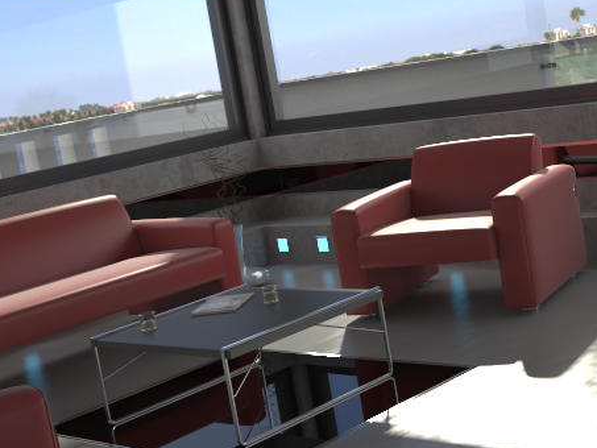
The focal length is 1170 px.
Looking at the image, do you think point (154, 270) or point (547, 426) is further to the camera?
point (154, 270)

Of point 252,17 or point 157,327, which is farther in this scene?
point 252,17

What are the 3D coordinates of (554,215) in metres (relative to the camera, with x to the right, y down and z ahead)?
(1.44, -0.05, 6.57)

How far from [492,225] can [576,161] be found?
5.24 feet

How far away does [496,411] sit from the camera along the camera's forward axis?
4800 mm

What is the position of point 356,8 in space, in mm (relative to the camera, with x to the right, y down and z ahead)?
(440, -1633, 8879)

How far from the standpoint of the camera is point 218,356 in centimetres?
489

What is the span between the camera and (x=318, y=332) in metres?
6.71

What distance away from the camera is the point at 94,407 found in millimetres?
5916

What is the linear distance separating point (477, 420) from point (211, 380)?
1.79 meters

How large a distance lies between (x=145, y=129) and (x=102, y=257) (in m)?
1.84

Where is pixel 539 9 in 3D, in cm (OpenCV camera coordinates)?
(161, -142, 779)

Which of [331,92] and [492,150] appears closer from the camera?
[492,150]

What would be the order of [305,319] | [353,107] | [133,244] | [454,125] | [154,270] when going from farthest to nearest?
[353,107]
[454,125]
[133,244]
[154,270]
[305,319]

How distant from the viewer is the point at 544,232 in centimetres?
641

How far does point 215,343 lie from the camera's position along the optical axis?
197 inches

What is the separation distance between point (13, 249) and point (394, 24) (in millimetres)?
3331

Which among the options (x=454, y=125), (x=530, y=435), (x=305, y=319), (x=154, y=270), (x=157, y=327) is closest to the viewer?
(x=530, y=435)

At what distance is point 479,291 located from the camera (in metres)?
7.05

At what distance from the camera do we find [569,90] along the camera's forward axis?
7.70 meters

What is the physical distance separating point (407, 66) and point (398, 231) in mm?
2444

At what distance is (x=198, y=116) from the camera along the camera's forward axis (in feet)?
30.9

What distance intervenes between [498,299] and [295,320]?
200cm
